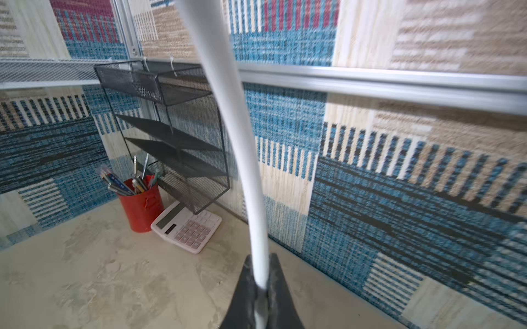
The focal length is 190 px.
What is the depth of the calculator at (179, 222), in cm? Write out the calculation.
Actual size ≈ 15.2 cm
Endpoints: (160, 213), (210, 237)
Size in pixels = √((210 - 160)² + (237 - 213)²) = 55 px
Depth = focal length × actual size / size in pixels = 190 × 15.2 / 55 = 52.5 cm
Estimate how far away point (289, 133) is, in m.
0.375
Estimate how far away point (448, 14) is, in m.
0.196
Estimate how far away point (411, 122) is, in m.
0.250
